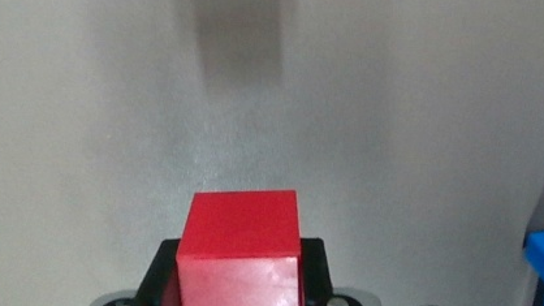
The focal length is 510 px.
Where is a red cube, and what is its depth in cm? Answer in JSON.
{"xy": [238, 255], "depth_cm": 13.9}
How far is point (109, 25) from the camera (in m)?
0.213
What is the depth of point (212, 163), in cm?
24.3
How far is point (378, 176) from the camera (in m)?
0.257
